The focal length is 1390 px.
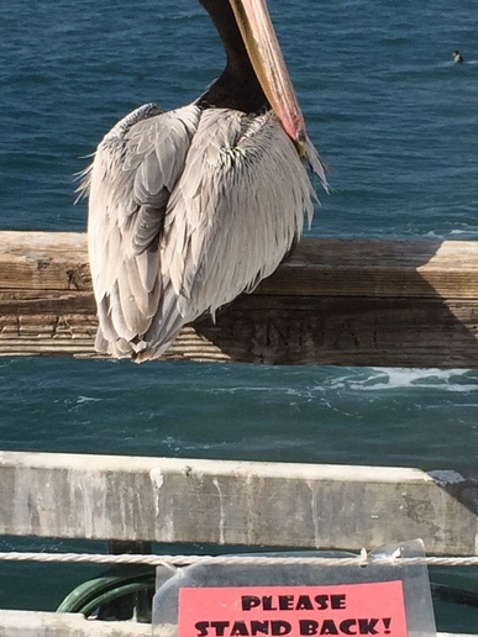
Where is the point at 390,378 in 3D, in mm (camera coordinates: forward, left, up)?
(19522, -2144, -845)

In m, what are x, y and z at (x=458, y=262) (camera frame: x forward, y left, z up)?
(2.95, -0.47, 0.12)

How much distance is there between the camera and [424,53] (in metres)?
37.0

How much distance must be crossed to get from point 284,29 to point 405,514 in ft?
121

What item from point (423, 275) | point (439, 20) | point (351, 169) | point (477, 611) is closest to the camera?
point (423, 275)

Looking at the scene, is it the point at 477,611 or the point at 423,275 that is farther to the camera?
the point at 477,611

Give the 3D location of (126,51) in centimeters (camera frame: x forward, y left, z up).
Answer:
(3741, 301, 716)

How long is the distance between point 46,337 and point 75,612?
670 mm

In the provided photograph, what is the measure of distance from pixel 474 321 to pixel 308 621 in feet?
2.41

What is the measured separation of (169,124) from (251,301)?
972 mm

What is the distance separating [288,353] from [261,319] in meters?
0.10

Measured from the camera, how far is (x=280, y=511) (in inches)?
116

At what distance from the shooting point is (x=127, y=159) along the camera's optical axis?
3647mm

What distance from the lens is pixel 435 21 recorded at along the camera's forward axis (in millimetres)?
40399

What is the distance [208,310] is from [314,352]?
0.26 metres

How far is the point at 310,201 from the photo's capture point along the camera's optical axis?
3.97 metres

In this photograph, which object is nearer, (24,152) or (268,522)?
(268,522)

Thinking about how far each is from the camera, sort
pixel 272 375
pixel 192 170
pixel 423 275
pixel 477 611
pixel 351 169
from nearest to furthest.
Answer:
1. pixel 423 275
2. pixel 192 170
3. pixel 477 611
4. pixel 272 375
5. pixel 351 169

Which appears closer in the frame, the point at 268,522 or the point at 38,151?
the point at 268,522

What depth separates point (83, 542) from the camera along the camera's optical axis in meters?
14.8

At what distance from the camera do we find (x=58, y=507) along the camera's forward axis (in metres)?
3.02

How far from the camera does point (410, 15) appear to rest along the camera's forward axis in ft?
134

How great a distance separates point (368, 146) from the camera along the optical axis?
29171mm
